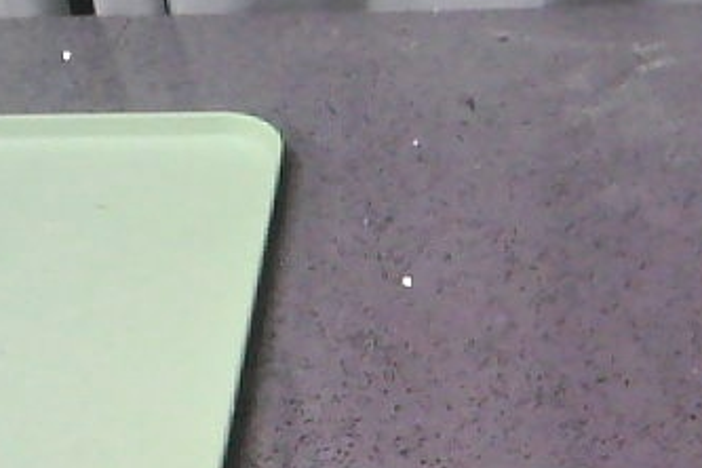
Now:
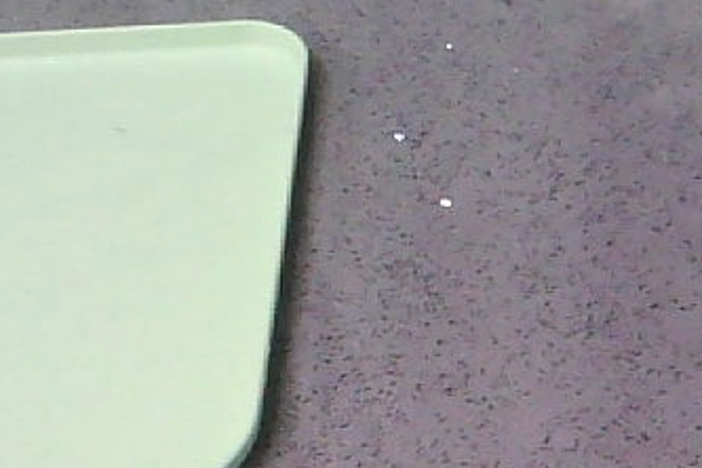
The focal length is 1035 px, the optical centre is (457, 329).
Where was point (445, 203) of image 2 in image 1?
[407, 282]
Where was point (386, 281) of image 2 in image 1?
[348, 351]
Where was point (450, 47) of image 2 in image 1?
[416, 143]
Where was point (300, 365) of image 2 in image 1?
[262, 427]
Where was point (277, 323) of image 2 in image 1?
[242, 387]
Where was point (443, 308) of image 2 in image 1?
[401, 377]
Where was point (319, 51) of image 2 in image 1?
[293, 142]
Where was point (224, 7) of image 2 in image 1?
[205, 100]
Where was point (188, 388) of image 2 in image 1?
[154, 445]
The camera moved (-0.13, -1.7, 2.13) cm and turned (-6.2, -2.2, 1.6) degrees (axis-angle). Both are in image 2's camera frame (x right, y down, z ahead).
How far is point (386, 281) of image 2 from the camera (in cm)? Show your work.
In image 1: (348, 351)
Lens distortion: small
Without the rotation = (348, 351) rotated by (6.2, 2.2, -1.6) degrees = (387, 241)
Shift in y = 241 - 281 = -40 px
Pixels from centre = 241 - 329 = -88 px
Depth = (focal length * move down - pixels from centre * move ahead) / shift = (1035 * (-1.7) - (-88) * 2.13) / (-40) = (-1759.5 - (-187.44)) / (-40) = -1572.06 / (-40) = 39.3 cm
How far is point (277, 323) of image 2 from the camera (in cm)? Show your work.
In image 1: (242, 387)
Lens distortion: small
Without the rotation = (242, 387) rotated by (6.2, 2.2, -1.6) degrees = (283, 280)
Shift in y = 280 - 323 = -43 px
Pixels from centre = 280 - 329 = -49 px
Depth = (focal length * move down - pixels from centre * move ahead) / shift = (1035 * (-1.7) - (-49) * 2.13) / (-43) = (-1759.5 - (-104.37)) / (-43) = -1655.13 / (-43) = 38.5 cm
